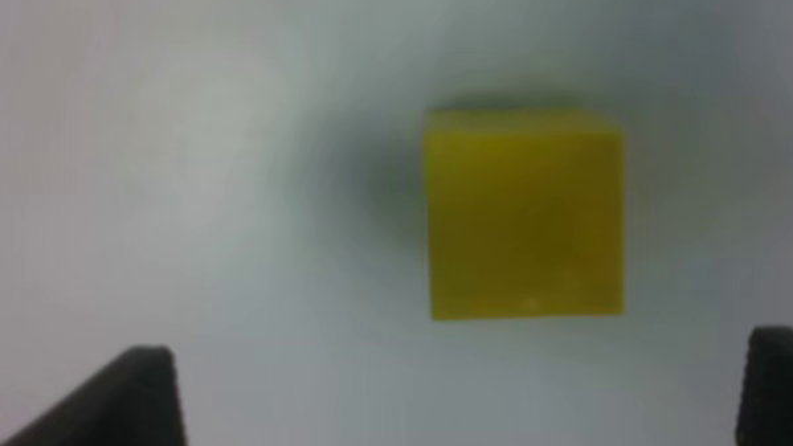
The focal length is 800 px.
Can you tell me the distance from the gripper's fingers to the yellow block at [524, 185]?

Distance is 4.9 cm.

